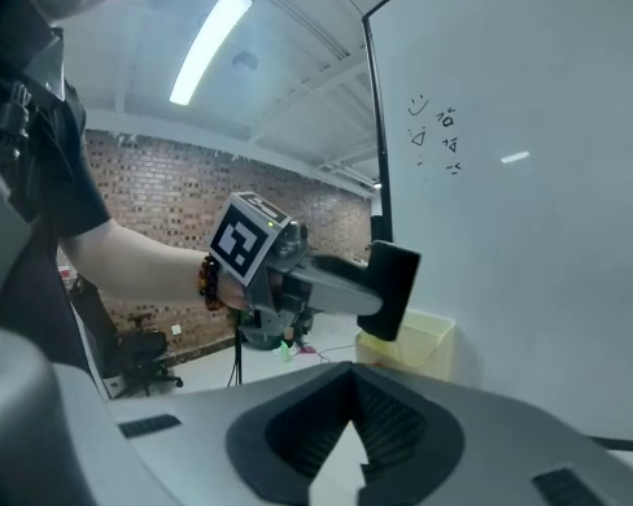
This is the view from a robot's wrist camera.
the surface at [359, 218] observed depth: 434.9 cm
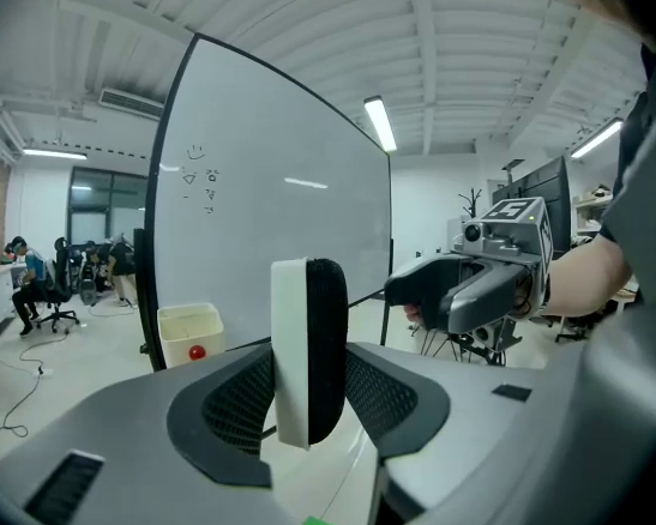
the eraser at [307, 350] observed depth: 9.7 cm
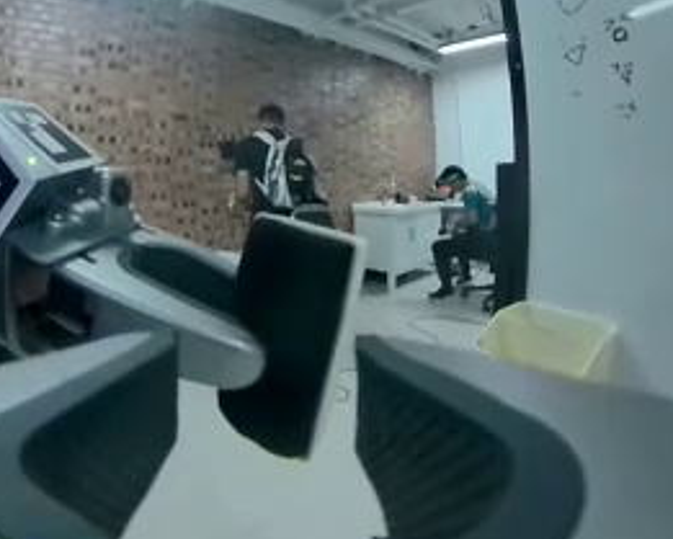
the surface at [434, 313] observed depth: 312.7 cm
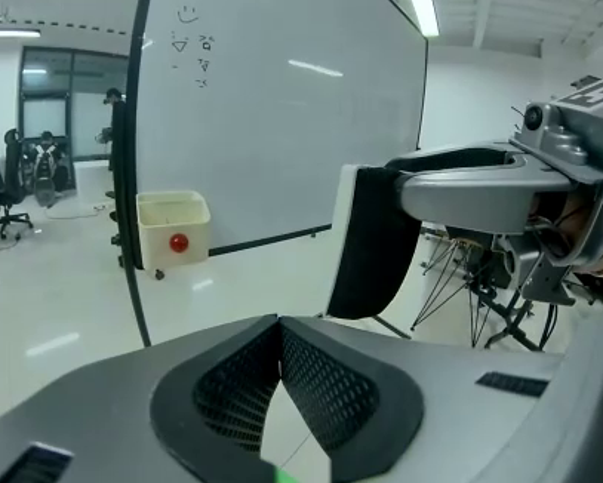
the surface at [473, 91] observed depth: 220.3 cm
